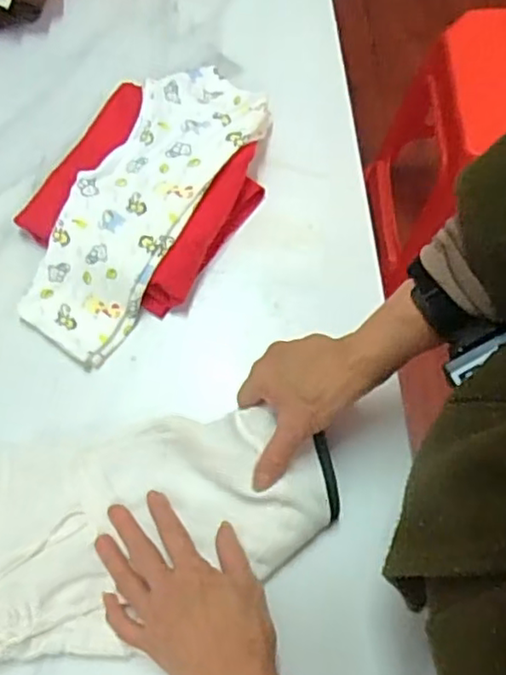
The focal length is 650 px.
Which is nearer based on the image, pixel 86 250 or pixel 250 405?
pixel 250 405

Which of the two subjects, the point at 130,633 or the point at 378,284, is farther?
the point at 378,284

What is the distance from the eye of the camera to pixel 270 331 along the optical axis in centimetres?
58.2

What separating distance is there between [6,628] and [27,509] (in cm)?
8.6

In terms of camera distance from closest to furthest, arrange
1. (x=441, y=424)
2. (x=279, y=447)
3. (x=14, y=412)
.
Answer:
(x=441, y=424) < (x=279, y=447) < (x=14, y=412)

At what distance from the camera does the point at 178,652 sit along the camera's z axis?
418 millimetres

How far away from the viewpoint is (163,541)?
47.1 centimetres

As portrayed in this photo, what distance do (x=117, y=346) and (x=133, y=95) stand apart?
0.247 metres

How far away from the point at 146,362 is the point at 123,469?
9.7 cm

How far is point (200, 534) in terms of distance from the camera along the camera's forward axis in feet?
1.639

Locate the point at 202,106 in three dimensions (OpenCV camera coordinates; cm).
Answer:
(-4.8, -20.9, 60.3)

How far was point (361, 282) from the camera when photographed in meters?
0.587

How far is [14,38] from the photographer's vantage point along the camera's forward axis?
693 millimetres

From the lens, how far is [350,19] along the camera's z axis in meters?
1.566

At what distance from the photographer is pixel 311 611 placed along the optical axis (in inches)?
19.25

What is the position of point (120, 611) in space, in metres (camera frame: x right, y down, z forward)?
(-0.096, 0.198, 0.465)

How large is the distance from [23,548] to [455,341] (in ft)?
1.144

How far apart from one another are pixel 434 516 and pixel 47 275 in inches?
15.24

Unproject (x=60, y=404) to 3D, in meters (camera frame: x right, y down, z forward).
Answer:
(-0.164, 0.058, 0.552)

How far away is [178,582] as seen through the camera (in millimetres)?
441

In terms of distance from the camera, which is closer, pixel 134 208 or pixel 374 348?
pixel 374 348

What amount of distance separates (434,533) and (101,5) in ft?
2.082

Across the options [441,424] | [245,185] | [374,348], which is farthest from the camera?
[245,185]
